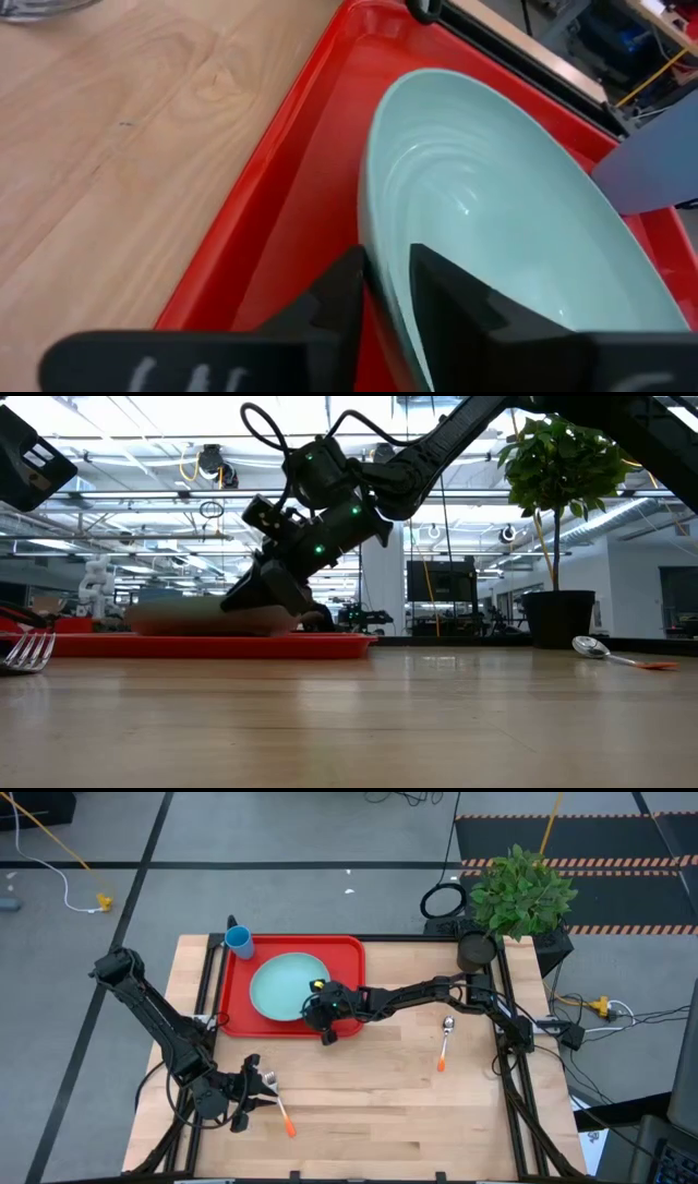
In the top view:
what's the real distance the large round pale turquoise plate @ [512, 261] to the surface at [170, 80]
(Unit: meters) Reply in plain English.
The distance of the large round pale turquoise plate @ [512, 261] from the surface at [170, 80] is about 0.200 meters.

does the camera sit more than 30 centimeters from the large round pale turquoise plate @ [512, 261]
no

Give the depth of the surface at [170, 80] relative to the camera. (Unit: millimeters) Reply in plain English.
From where the picture was taken, the surface at [170, 80] is about 179 millimeters away.

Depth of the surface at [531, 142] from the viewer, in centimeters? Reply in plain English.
The estimated depth of the surface at [531, 142] from the camera is 20.4 centimeters.

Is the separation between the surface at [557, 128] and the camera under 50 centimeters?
yes

